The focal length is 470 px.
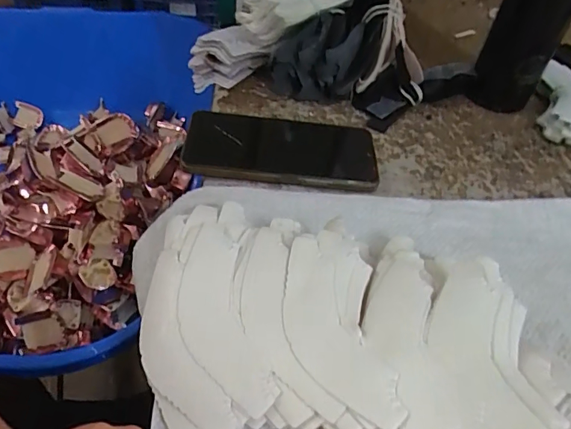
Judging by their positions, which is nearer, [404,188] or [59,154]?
[404,188]

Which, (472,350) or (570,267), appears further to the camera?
(570,267)

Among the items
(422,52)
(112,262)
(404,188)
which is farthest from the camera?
(422,52)

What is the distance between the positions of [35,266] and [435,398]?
0.40 meters

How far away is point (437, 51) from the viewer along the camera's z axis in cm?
63.3

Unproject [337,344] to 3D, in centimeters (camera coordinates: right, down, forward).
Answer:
(2.8, 7.1, 25.6)

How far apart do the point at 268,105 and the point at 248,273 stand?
0.763ft

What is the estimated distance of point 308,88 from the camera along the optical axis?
1.531ft

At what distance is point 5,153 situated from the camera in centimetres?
72.5

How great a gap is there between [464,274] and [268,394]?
0.13 m

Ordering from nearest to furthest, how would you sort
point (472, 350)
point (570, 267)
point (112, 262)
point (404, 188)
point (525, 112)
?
1. point (472, 350)
2. point (570, 267)
3. point (404, 188)
4. point (112, 262)
5. point (525, 112)

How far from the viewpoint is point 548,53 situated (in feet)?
1.55

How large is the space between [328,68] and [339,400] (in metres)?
0.32

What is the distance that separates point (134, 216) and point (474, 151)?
35.8cm

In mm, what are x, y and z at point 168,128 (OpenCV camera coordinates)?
(-174, -128, 690)

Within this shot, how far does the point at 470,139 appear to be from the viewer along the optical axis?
1.512 feet

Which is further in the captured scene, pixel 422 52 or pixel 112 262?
pixel 422 52

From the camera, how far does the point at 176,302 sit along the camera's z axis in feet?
0.91

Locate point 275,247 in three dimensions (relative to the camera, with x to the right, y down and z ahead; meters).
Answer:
(-0.006, 0.021, 0.293)

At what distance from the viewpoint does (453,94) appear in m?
0.51

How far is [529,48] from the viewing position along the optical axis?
47.1cm

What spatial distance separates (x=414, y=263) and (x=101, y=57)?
67.0 centimetres

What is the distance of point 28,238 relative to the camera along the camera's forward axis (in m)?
0.46
